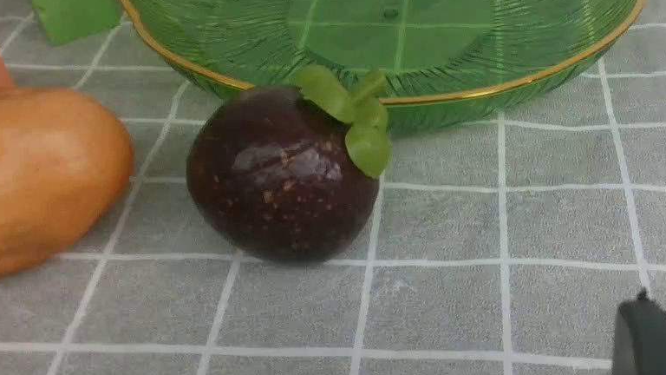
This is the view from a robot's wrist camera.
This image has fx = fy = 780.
<question>Estimate, in the real 3D scene, the distance from the plate located at (388, 7) to the mangosteen located at (281, 177). Answer in mm. Roughly is fine.</question>
<answer>~189 mm</answer>
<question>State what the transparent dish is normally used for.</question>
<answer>It is normally used for holding or serving food, such as fruit.</answer>
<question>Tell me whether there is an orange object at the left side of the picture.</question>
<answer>Yes, there is an orange object at the left side.</answer>
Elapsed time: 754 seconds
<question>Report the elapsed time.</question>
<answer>754 seconds</answer>
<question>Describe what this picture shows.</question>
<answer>A dark purple fruit with green leaves on top sits on a grey cloth with white grid lines, beside a green transparent dish with a gold rim and an orange object.</answer>
